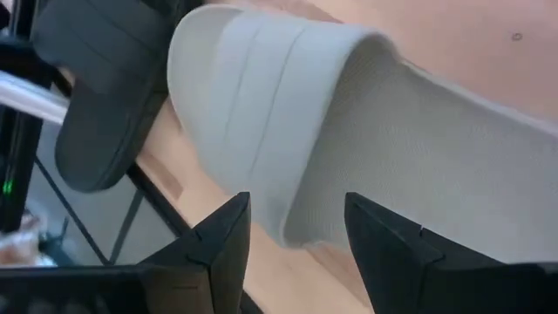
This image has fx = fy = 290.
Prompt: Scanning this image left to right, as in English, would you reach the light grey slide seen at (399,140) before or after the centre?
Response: after

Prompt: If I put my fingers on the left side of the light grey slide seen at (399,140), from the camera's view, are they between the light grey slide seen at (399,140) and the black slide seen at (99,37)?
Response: yes

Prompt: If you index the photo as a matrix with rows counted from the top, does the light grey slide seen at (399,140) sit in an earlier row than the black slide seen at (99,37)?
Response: no

